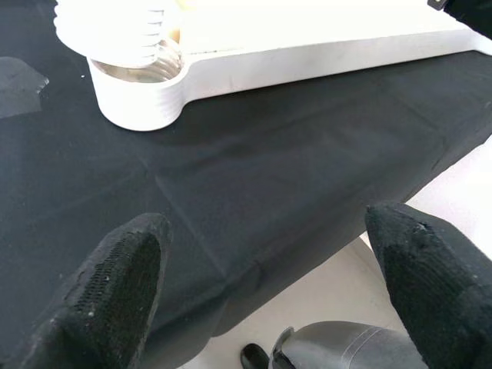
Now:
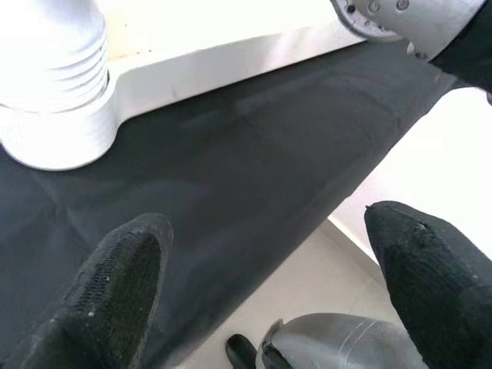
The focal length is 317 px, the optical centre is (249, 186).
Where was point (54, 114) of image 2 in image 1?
[142, 84]
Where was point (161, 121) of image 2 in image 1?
[219, 107]
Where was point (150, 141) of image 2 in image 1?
[208, 122]
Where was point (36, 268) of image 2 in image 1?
[111, 205]
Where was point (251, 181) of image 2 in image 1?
[292, 166]
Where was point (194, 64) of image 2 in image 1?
[252, 61]
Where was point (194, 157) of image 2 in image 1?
[244, 140]
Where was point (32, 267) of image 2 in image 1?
[109, 204]
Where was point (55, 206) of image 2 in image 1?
[129, 161]
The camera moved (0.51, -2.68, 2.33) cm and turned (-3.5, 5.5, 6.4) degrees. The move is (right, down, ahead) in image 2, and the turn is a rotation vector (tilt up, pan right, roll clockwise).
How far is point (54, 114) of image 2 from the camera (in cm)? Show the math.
Same point in image 1: (142, 84)
Lens distortion: small
Without the rotation = (142, 84) rotated by (3.5, -5.5, -6.4) degrees = (91, 73)
Disparity in y = 73 - 114 = -41 px
Pixels from centre = 73 - 186 = -113 px
Depth = (focal length × move down - pixels from centre × move ahead) / disparity = (317 × (-2.68) - (-113) × 2.33) / (-41) = (-849.56 - (-263.29)) / (-41) = -586.27 / (-41) = 14.3 cm
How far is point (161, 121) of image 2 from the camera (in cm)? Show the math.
Same point in image 1: (219, 107)
Lens distortion: small
Without the rotation = (219, 107) rotated by (3.5, -5.5, -6.4) degrees = (177, 90)
Disparity in y = 90 - 121 = -31 px
Pixels from centre = 90 - 186 = -96 px
Depth = (focal length × move down - pixels from centre × move ahead) / disparity = (317 × (-2.68) - (-96) × 2.33) / (-31) = (-849.56 - (-223.68)) / (-31) = -625.88 / (-31) = 20.2 cm
